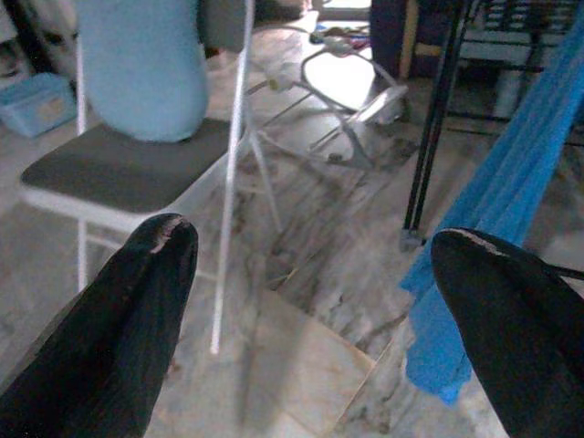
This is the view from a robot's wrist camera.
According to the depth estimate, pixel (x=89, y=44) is 0.707 m from the camera.
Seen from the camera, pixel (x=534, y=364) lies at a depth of 0.064 m.
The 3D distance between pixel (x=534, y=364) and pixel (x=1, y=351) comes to 1.115 m.
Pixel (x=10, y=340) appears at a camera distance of 0.878 m.
